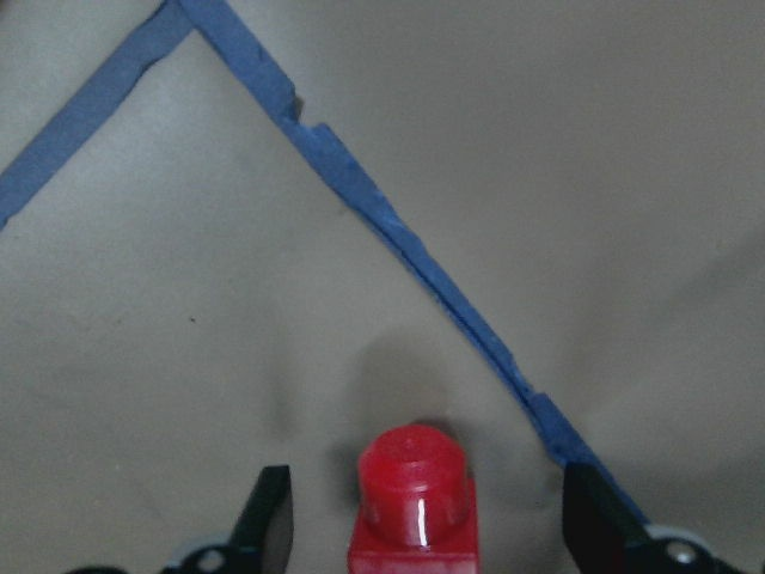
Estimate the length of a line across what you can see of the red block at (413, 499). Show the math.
Physical span ~ 3.0 cm
Opposite edges: (362, 499), (475, 499)
Span in pixels = 475 - 362 = 113 px
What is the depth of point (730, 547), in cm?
15.1
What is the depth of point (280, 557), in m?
0.137
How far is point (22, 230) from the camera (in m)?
0.155
